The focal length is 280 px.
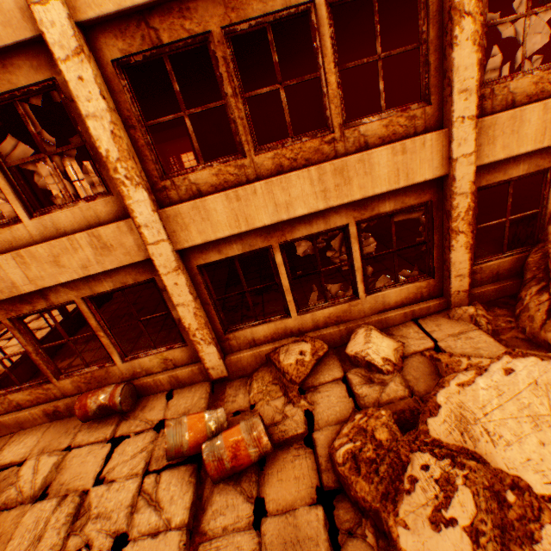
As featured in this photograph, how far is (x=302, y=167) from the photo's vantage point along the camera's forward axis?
4332 millimetres

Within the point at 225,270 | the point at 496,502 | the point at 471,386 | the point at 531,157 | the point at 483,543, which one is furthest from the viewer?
the point at 225,270

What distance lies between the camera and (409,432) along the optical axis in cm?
331

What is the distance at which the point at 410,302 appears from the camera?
5555 mm

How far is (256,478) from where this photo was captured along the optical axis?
12.6 ft

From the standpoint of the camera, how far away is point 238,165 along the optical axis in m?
4.24

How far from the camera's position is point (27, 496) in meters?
4.32

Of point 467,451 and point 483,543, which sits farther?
point 467,451

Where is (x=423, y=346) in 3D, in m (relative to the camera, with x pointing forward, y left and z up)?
(4.83, -2.59, -1.24)

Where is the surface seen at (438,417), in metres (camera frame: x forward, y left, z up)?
(3.20, -1.90, -1.66)

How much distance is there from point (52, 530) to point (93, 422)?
1846mm

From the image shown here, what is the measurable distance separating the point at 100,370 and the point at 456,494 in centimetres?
602

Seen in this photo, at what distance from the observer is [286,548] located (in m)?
3.06

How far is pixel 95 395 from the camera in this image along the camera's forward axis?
17.1 feet

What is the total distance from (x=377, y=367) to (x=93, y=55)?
6059mm

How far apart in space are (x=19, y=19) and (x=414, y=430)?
22.3ft

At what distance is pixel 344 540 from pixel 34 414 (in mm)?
6345

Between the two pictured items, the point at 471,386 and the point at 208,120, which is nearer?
the point at 471,386

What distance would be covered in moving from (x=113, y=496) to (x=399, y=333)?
5321mm

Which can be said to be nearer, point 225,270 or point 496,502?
point 496,502

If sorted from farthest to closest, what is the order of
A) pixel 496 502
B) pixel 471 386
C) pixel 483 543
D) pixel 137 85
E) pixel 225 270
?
pixel 225 270 → pixel 137 85 → pixel 471 386 → pixel 496 502 → pixel 483 543

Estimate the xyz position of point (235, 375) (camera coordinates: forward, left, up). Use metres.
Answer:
(5.76, 0.84, -2.10)

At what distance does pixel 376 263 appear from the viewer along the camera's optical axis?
7.52 meters
